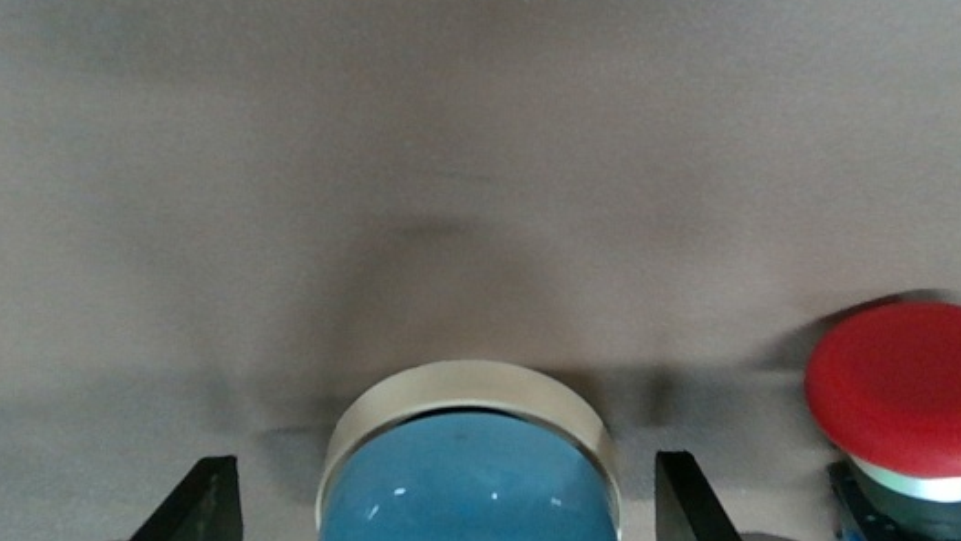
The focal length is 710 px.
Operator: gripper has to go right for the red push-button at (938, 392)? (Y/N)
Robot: Y
